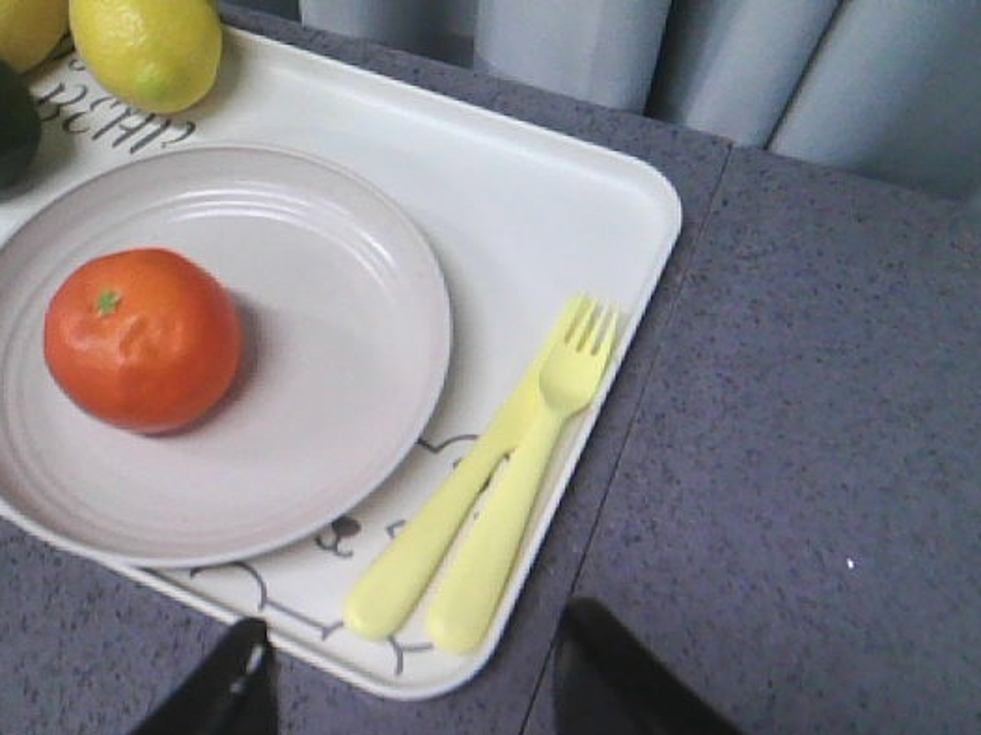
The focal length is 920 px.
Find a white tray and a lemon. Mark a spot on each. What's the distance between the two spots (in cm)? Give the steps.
White tray: at (536, 215), depth ≈ 41.7 cm
Lemon: at (155, 51), depth ≈ 40.5 cm
Difference in the image plane ≈ 18.2 cm
Depth difference = 41.7 - 40.5 = 1.2 cm
Straight-line distance = sqrt(difference in the image plane^2 + depth difference^2) = sqrt(18.2^2 + 1.2^2) = 18.2 cm
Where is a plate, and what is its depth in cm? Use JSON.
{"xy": [329, 271], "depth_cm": 40.6}
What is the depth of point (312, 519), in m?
0.340
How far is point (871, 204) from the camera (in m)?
0.420
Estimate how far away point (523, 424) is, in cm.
36.1
